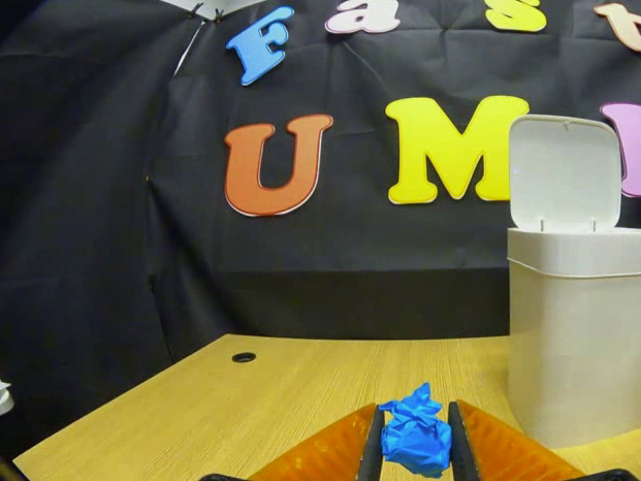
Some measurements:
(1) How far back from the lens is the desktop seen at column 196, row 419? [mm] Reply in plain English.
Solution: The desktop seen at column 196, row 419 sits 381 millimetres from the camera.
(2) Does the spot at column 275, row 280 lie farther from the camera than the spot at column 420, row 311?
Solution: Yes.
(3) Roughly how far is the spot at column 278, row 256 from the desktop seen at column 196, row 419 in the actual scene? [mm] Reply in plain English.
Solution: Straight-line distance, the spot at column 278, row 256 to the desktop seen at column 196, row 419: 452 millimetres.
(4) how far is the spot at column 295, row 340 from the spot at column 402, row 190 in real life
[mm] Reply in plain English.
Solution: The actual distance between the spot at column 402, row 190 and the spot at column 295, row 340 is close to 448 millimetres.
